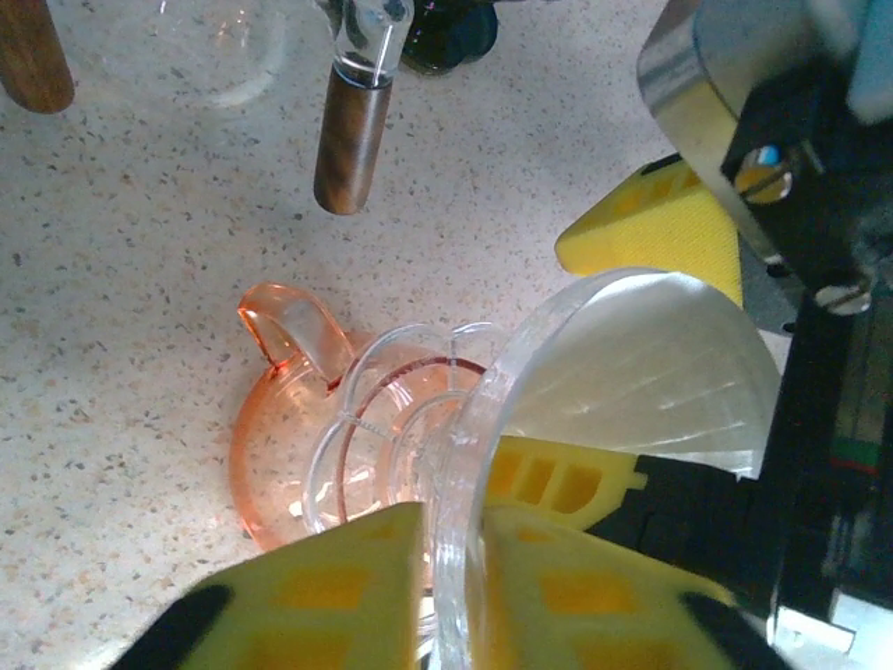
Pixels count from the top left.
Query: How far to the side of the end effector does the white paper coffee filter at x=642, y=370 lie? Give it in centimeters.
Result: 4.7 centimeters to the right
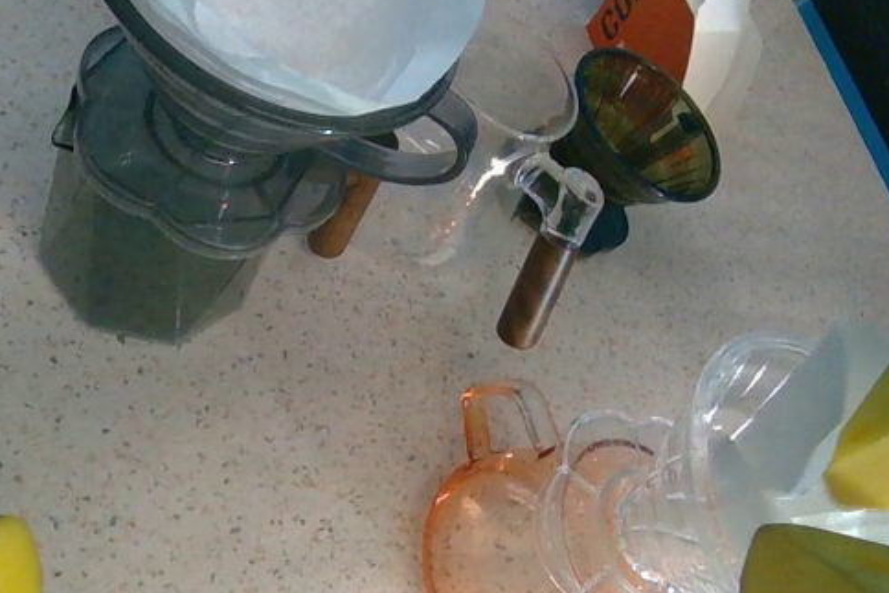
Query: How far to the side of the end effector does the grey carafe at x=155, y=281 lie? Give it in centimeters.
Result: 8.5 centimeters to the left
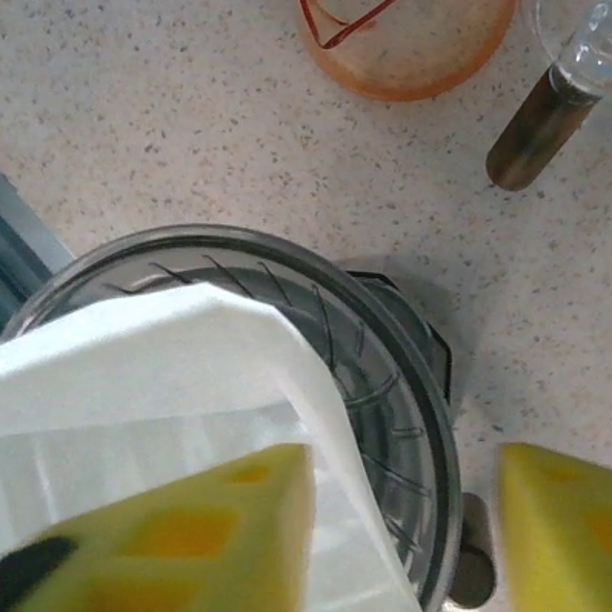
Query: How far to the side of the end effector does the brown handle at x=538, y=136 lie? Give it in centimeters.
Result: 5.0 centimeters to the right
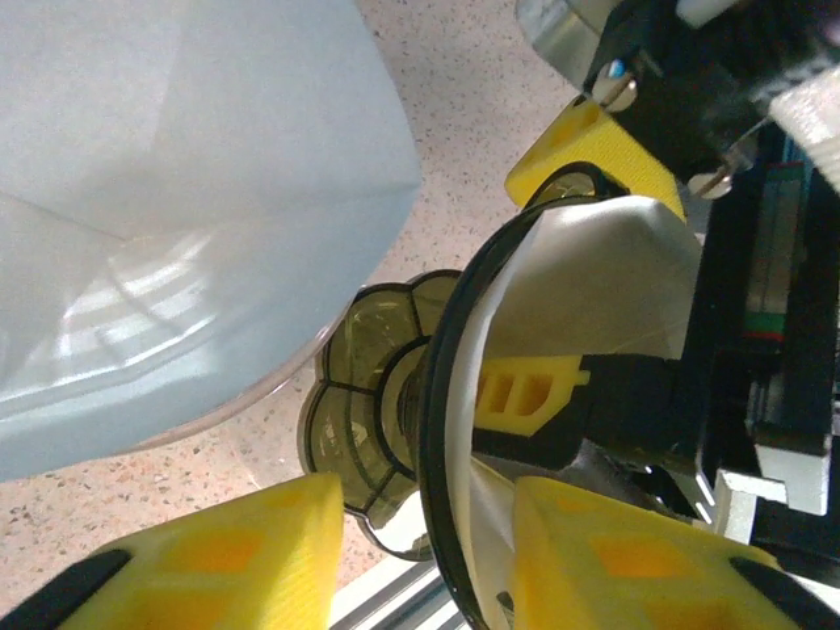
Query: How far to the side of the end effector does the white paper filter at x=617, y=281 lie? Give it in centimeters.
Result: 4.6 centimeters to the right
